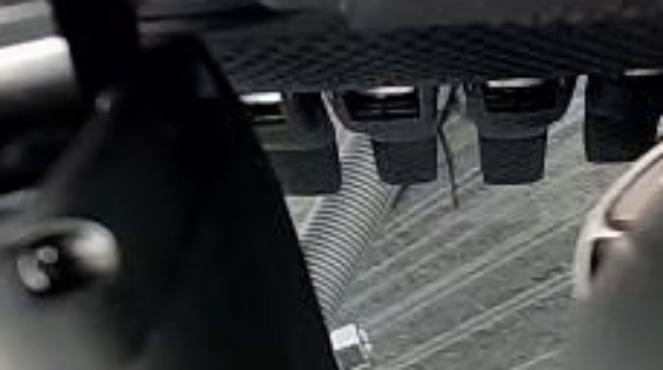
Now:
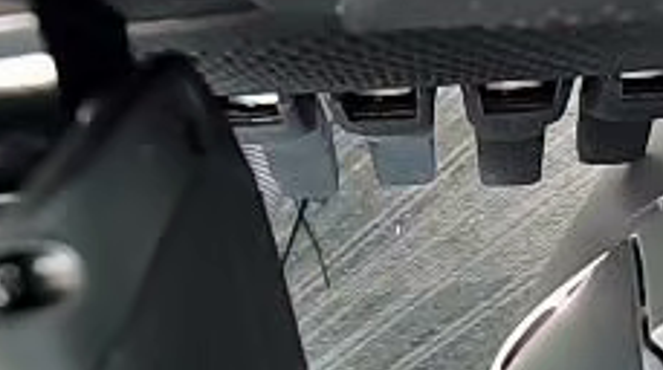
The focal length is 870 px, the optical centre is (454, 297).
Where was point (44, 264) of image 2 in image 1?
moved
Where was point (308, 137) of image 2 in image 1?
on the gripper
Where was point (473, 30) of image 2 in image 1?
on the gripper
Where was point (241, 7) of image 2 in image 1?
on the gripper
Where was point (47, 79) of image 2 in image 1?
moved
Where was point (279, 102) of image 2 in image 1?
on the gripper
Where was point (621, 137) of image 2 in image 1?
on the gripper
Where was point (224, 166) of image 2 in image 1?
on the gripper
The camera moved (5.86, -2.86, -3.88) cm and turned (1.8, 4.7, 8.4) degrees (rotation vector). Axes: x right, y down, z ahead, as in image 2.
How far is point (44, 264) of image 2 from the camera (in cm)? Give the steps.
Match in image 1: it moved, so can't triangulate
Estimated depth ≈ 4.6 cm
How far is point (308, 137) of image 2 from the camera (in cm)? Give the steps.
Match in image 1: it moves with the camera, so can't triangulate
Estimated depth ≈ 12.1 cm
